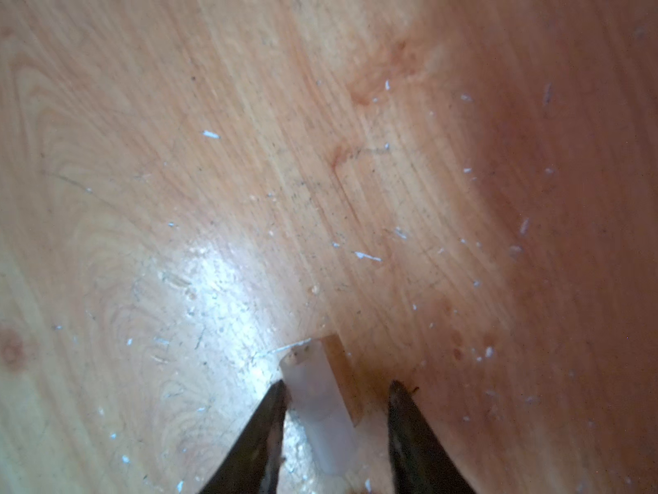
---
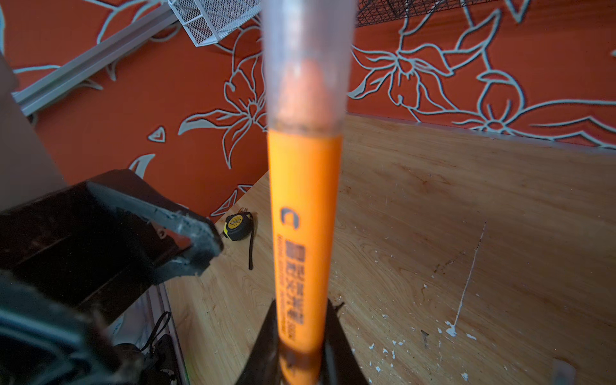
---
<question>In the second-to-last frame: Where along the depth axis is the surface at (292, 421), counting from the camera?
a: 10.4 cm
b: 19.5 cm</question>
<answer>a</answer>
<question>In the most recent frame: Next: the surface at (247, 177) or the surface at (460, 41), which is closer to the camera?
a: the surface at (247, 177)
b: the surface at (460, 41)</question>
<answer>b</answer>
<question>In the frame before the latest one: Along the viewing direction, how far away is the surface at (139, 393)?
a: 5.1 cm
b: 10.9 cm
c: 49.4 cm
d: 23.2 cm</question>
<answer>b</answer>
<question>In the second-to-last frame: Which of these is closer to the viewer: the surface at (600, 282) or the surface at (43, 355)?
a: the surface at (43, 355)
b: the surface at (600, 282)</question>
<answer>b</answer>
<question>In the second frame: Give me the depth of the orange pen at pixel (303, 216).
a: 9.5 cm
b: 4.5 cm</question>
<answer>b</answer>
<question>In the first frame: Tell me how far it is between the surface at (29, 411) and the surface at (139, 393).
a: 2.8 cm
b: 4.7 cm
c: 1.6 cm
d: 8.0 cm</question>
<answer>b</answer>
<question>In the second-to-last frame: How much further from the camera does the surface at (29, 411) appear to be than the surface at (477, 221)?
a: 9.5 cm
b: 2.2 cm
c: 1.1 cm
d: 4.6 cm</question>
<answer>b</answer>
